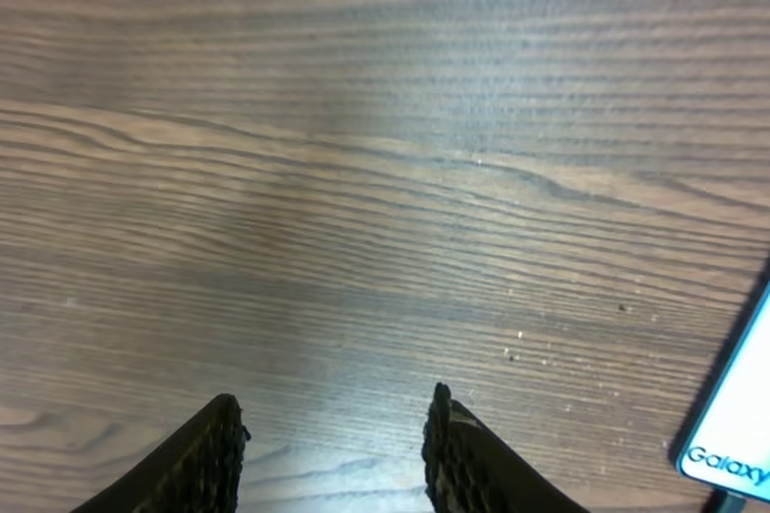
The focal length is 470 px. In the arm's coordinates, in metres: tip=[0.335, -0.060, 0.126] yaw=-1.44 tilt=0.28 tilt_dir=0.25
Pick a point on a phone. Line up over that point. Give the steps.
Phone: at (737, 455)
Where the gripper would land: (349, 277)
Offset right in the image ≈ 0.197 m
Offset up in the image ≈ -0.085 m
Image right, in the arm's axes = (cos(yaw), sin(yaw)) = (cos(-1.44), sin(-1.44)) = (0.130, -0.991)
Image up, in the arm's axes = (-sin(yaw), cos(yaw)) = (0.991, 0.130)
Move = offset right * image right + offset up * image up = 0.197 * (0.130, -0.991) + (-0.085) * (0.991, 0.130) = (-0.059, -0.206) m
Goal = tip + move = (0.335, -0.060) + (-0.059, -0.206) = (0.276, -0.266) m
Distance to move = sqrt((-0.059)^2 + (-0.206)^2) = 0.214 m
Lined up before the move (within 0.02 m)? 0.214 >= 0.02, so no
